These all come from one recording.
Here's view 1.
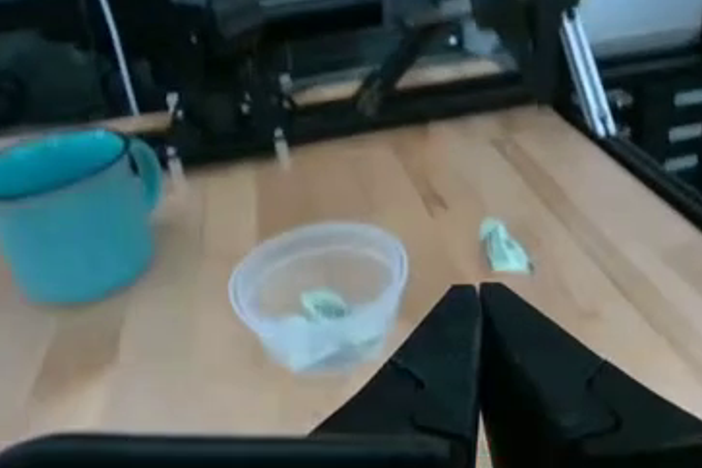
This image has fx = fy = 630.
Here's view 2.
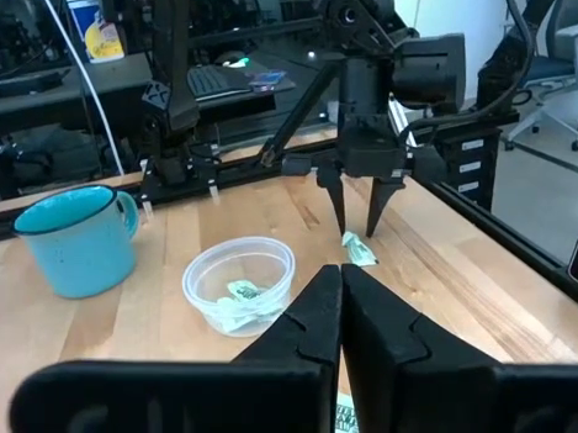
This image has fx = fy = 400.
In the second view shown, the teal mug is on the left.
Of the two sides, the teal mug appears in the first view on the left.
